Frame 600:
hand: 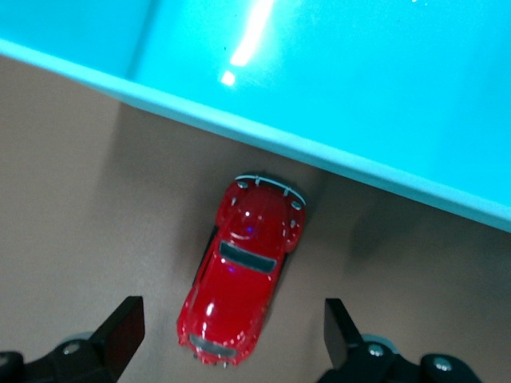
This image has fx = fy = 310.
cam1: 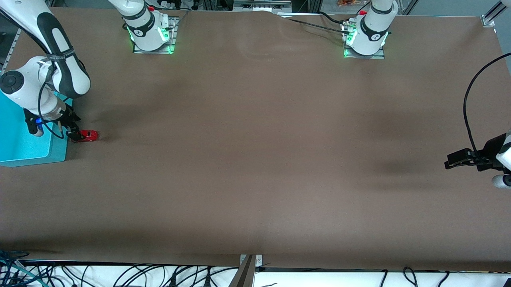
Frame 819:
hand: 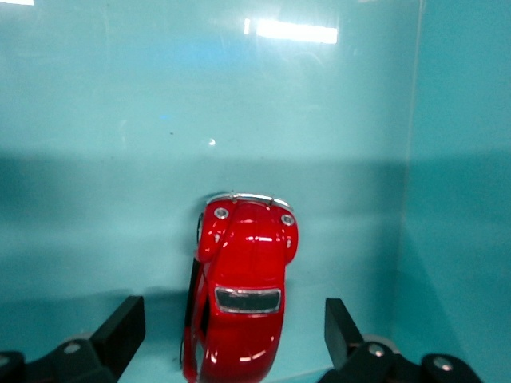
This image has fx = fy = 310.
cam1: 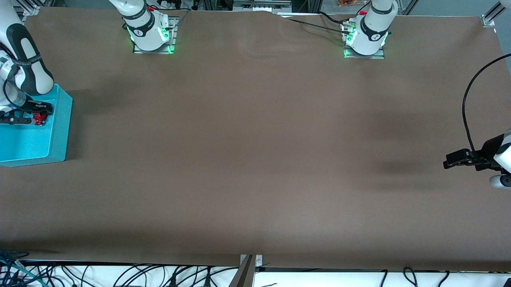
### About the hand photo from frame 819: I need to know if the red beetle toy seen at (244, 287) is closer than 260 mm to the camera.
Yes

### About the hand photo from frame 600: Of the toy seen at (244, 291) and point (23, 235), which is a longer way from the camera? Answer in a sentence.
Comparing the toy seen at (244, 291) with point (23, 235), the object at greater depth is point (23, 235).

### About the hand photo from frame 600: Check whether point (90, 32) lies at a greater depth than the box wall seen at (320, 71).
No

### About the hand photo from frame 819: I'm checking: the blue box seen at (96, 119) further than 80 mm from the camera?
Yes

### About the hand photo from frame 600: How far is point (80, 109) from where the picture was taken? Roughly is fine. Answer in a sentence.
In camera coordinates, point (80, 109) has a depth of 183 mm.

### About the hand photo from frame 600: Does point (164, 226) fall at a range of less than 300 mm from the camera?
Yes

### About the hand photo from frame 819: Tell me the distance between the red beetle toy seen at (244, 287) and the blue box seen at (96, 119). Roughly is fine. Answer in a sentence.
distance from the red beetle toy seen at (244, 287) to the blue box seen at (96, 119) is roughly 95 mm

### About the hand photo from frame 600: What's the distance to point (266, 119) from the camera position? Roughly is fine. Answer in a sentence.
The estimated depth of point (266, 119) from the camera is 184 mm.

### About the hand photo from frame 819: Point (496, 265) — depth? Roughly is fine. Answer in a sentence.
From the lens, point (496, 265) is about 131 mm away.

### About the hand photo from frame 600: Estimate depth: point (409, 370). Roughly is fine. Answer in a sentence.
Point (409, 370) sits 100 mm from the camera.

